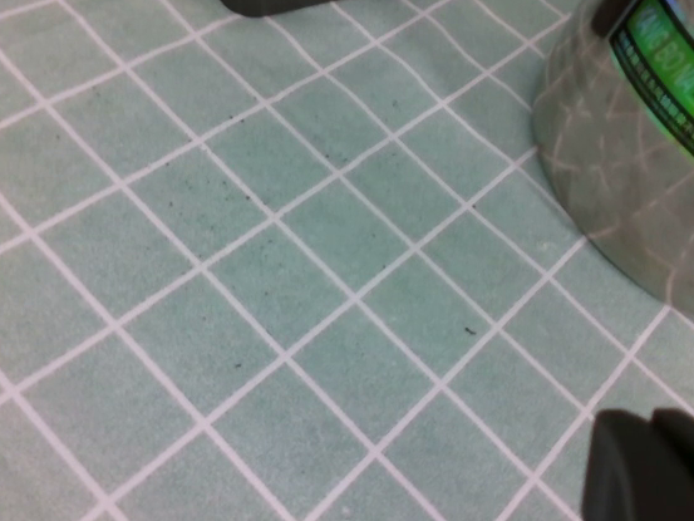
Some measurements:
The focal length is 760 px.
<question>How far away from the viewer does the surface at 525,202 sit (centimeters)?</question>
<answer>35.3cm</answer>
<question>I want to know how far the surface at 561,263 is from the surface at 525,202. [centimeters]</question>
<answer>3.3cm</answer>
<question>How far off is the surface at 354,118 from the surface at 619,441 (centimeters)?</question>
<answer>26.5cm</answer>
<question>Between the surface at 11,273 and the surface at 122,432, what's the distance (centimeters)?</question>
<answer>7.0cm</answer>
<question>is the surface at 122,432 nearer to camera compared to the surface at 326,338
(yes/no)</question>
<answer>yes</answer>
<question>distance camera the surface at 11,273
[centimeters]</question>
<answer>26.6cm</answer>
